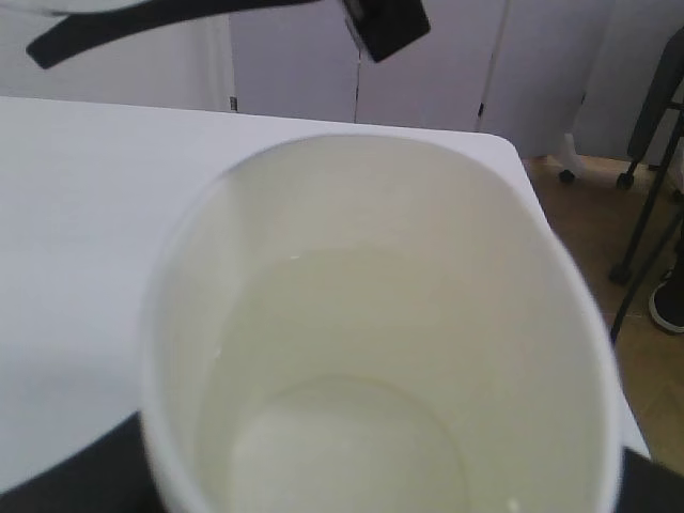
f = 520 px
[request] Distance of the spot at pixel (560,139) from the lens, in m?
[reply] 1.42 metres
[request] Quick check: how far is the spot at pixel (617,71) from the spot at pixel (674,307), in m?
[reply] 0.60 metres
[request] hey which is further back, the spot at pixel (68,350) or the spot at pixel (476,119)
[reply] The spot at pixel (476,119)
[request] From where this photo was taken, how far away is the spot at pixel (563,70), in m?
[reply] 1.30 metres
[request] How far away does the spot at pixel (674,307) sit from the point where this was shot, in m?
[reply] 1.09 metres
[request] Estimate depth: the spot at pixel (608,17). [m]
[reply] 1.23 metres
